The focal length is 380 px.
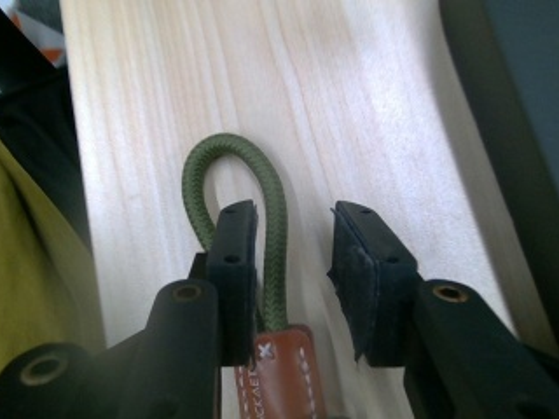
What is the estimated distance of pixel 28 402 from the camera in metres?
0.05

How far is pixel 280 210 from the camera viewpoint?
0.12 m

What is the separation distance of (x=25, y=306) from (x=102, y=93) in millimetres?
116

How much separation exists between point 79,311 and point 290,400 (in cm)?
15.6

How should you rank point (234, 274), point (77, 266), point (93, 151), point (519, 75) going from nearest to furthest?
point (234, 274) → point (519, 75) → point (93, 151) → point (77, 266)

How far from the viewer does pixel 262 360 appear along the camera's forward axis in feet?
0.29

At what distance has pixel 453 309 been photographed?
0.06m

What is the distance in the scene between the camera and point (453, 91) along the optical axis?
12.4 centimetres

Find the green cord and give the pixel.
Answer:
(273, 236)

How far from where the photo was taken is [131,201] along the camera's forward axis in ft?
0.45

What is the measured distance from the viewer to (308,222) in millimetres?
126

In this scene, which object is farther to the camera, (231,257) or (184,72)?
(184,72)

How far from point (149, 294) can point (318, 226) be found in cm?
6.4

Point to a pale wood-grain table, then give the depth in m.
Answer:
(379, 112), 0.126 m

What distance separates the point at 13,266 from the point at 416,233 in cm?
19.0

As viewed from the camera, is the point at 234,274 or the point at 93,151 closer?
the point at 234,274

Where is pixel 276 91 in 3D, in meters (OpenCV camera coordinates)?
(-0.001, -0.041, 0.133)

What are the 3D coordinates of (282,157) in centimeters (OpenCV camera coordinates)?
(0.1, -1.8, 13.0)

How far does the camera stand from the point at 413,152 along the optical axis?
12.3 cm
